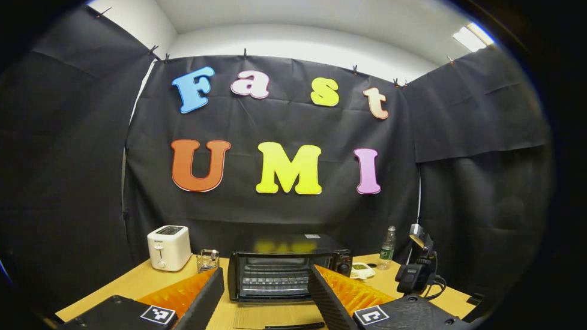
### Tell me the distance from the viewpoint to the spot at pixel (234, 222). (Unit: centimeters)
Somewhere near 84.1 centimeters.

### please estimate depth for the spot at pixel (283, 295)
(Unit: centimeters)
Roughly 40.1 centimeters.

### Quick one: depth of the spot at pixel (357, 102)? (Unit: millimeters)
Approximately 1151 millimeters.

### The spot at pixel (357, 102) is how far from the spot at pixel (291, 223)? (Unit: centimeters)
Close to 93.8 centimeters.

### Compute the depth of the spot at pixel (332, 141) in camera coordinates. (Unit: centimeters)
Roughly 106.2 centimeters from the viewpoint.

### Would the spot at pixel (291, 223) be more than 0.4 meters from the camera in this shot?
Yes.

